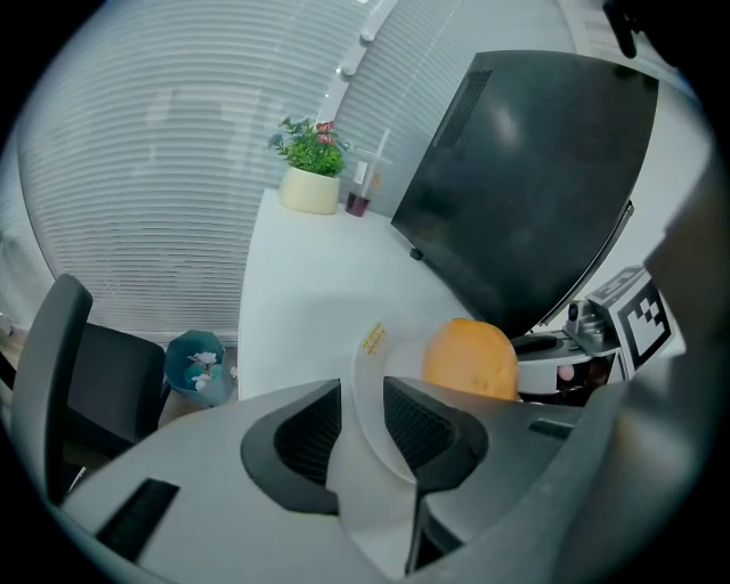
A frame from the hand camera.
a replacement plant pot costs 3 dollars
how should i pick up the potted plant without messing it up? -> hold it by the pot rather than the leaves and keep it upright so nothing spills.
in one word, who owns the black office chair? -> unknown
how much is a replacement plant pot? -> a replacement plant pot costs 3 dollars.
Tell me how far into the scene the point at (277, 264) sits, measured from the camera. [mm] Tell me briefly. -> 172 millimetres or so.
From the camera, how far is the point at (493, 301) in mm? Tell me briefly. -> Somewhere near 202 millimetres.
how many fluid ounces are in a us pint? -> 16 fluid ounces
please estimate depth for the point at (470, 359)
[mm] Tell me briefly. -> Somewhere near 105 millimetres.
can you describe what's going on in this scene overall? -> it's a fisheye view past a gripper over a white desk, with a rounded orange item and a large dark screen nearby. a potted plant and a clear cup stand at the far end of the desk, with closed blinds behind them. a dark chair and a bluish bin are off to the left.
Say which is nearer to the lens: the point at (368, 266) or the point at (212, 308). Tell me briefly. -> Pretty sure it's the point at (368, 266).
